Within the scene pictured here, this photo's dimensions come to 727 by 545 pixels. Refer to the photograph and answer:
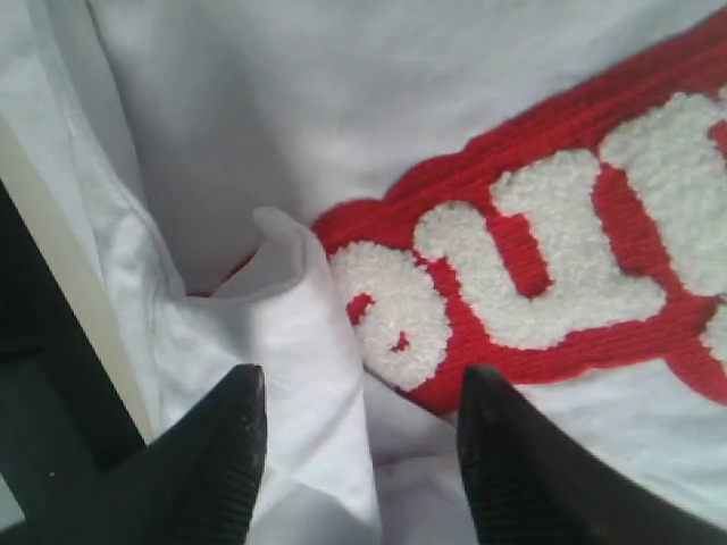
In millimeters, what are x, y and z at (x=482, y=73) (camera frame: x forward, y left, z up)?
(143, -31, 45)

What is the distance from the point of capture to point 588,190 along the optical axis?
5.42 inches

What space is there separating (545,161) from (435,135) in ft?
0.097

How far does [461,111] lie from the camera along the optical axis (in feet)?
0.482

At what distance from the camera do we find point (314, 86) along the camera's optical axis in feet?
0.535

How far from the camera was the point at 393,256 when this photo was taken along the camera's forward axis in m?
0.163

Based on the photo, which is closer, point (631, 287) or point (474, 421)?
point (474, 421)

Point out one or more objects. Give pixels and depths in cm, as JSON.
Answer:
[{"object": "lettering", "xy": [534, 261], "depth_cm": 14.7}]

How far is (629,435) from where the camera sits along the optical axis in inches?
5.94

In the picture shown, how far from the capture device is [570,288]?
0.474ft

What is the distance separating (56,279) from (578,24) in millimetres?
220

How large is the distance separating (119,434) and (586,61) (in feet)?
0.777

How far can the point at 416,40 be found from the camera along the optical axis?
14.7 cm

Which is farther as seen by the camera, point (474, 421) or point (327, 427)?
point (327, 427)

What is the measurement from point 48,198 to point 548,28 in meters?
0.196

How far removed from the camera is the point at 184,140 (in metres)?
0.188

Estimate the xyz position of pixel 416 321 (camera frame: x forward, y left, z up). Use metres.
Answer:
(0.165, -0.016, -0.021)

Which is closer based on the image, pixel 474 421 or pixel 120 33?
pixel 474 421
